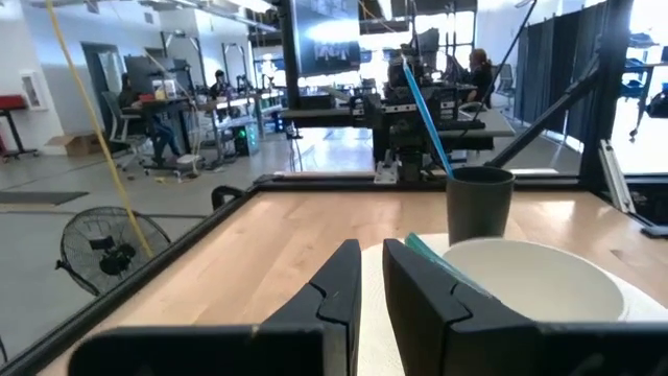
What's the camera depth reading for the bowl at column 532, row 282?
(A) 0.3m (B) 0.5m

(A)

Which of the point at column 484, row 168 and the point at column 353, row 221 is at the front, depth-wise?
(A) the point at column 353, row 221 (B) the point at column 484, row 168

(B)

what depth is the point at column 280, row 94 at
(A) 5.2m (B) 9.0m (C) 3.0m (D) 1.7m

(A)

